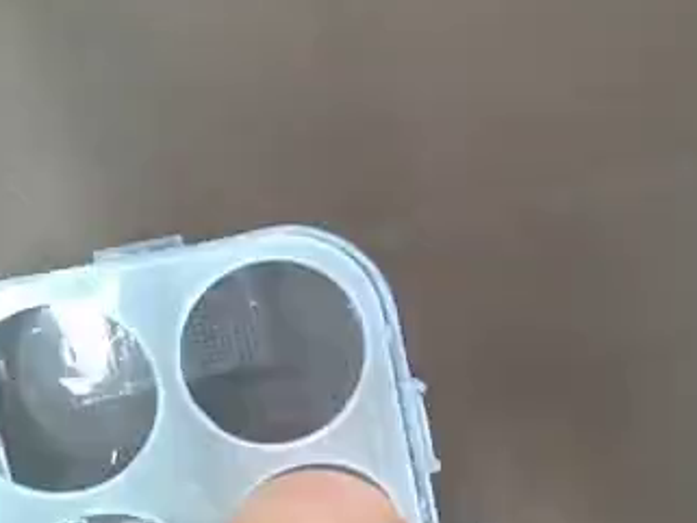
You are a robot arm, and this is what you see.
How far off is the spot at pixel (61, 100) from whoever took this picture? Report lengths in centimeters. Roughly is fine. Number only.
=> 20
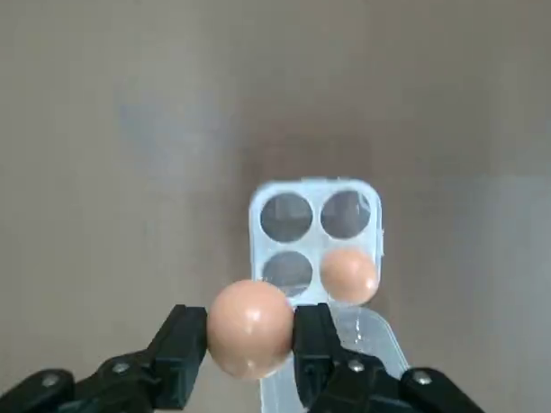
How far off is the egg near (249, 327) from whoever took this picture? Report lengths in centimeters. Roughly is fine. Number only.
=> 12
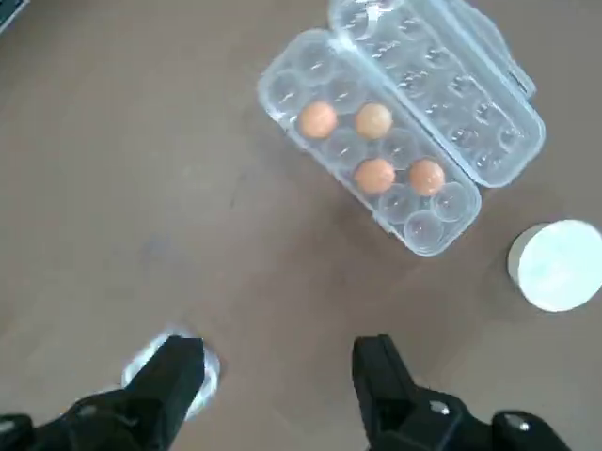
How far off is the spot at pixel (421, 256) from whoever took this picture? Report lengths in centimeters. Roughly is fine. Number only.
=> 49
